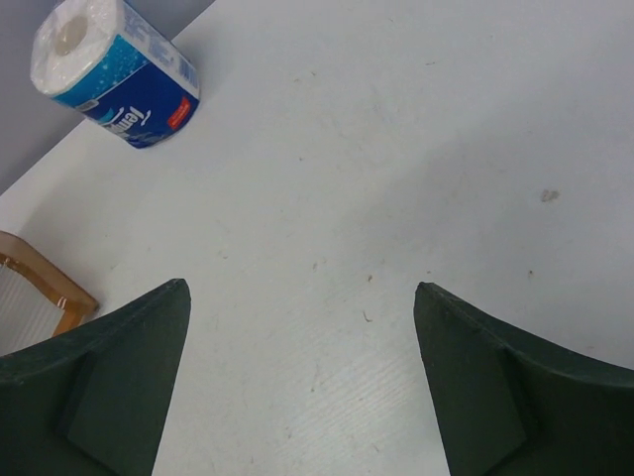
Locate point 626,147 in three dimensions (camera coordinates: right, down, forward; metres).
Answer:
(0.194, -0.057, 0.269)

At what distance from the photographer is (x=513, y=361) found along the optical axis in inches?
3.16

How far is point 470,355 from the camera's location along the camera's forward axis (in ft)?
0.326

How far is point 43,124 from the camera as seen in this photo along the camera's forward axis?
0.503 m

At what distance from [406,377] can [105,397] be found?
0.233 metres

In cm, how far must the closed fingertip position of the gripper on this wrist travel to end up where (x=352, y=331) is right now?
17.2

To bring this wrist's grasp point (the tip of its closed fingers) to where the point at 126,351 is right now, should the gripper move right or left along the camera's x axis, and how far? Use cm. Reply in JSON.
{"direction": "left", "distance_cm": 3.8}

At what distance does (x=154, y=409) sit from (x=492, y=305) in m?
0.226

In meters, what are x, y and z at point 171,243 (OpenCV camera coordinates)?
(-0.137, 0.005, 0.403)

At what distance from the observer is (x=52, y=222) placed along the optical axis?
1.585 ft

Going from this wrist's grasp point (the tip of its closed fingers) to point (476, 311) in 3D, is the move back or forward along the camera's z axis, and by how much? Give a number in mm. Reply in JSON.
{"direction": "back", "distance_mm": 37}

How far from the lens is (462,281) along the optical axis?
0.289m

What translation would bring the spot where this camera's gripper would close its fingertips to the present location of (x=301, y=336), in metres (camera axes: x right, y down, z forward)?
(-0.006, 0.057, 0.176)

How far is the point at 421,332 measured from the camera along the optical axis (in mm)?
142

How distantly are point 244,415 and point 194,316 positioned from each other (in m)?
0.094

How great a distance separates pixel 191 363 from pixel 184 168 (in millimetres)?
186

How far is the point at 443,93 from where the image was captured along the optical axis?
0.330 metres

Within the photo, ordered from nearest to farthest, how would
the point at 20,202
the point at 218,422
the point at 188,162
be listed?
the point at 218,422, the point at 188,162, the point at 20,202

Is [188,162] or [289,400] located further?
[188,162]

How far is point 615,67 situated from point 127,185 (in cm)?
43.3

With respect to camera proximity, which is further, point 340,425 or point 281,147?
point 281,147

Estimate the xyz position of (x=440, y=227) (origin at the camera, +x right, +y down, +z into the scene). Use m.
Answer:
(0.087, -0.007, 0.304)

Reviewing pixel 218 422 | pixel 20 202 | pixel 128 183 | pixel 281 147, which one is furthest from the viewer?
pixel 20 202

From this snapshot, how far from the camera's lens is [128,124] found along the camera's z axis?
0.405m

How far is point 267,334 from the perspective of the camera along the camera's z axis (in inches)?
13.28

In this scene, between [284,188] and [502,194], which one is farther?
[284,188]

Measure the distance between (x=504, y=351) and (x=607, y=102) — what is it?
0.271 metres
